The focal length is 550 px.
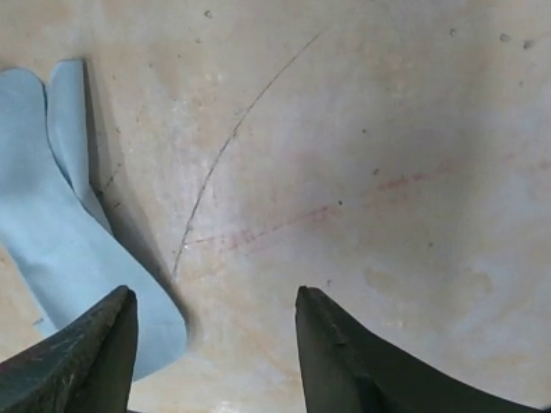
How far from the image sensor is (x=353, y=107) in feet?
0.532

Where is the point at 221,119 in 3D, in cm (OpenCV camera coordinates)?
(-1.8, -2.8, 17.9)

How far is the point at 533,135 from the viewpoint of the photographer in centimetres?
14.7

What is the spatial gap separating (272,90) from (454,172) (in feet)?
0.193

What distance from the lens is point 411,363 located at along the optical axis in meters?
0.093

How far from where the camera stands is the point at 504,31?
0.143 metres

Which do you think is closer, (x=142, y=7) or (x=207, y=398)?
(x=142, y=7)

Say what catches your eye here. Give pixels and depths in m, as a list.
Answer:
- cloth (54,211): 0.195 m

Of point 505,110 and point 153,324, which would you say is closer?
point 505,110

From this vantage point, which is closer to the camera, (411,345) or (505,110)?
(505,110)

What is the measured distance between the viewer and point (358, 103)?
16.1 cm

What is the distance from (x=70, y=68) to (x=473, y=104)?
5.34 inches

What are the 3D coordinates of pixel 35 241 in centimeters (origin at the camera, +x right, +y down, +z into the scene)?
(-9.3, 1.4, 20.4)

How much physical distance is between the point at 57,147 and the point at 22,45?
0.045m

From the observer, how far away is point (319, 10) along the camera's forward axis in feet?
0.521

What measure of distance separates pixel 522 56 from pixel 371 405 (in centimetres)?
10.6

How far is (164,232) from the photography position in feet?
0.652

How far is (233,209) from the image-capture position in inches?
7.30
